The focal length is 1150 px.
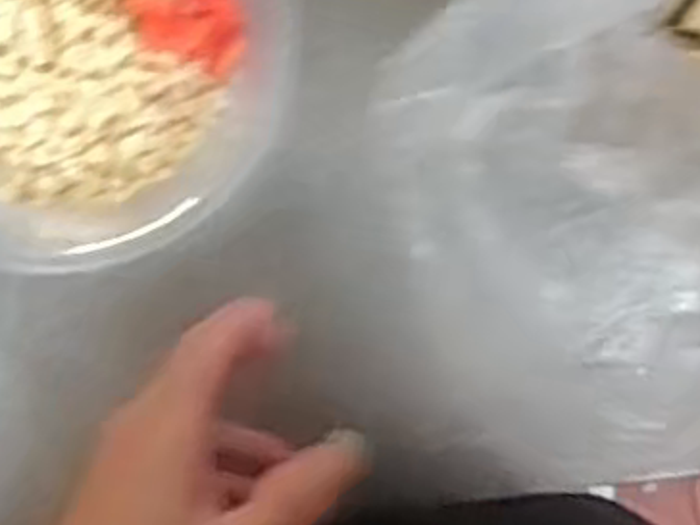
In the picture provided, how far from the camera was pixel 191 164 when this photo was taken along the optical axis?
17.43 inches

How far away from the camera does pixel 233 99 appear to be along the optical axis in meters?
0.443

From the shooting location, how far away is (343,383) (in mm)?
489

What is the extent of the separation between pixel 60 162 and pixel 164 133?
0.044 meters

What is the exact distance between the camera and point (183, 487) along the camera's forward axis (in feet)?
1.199

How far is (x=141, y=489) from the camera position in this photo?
0.363m

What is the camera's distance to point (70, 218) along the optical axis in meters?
0.443

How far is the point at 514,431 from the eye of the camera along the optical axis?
12.49 inches

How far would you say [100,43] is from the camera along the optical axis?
0.437 meters

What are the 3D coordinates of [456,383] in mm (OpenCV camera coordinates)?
(26, 31, 319)

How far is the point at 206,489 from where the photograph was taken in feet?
1.226

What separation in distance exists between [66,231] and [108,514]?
0.417ft

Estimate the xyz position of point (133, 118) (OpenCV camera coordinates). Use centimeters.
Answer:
(-8.2, -5.5, 43.6)

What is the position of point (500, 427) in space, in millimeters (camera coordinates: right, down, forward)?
(37, 42, 317)

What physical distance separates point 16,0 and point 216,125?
92 mm

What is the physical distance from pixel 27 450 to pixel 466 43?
10.57 inches

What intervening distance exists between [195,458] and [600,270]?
0.138 meters
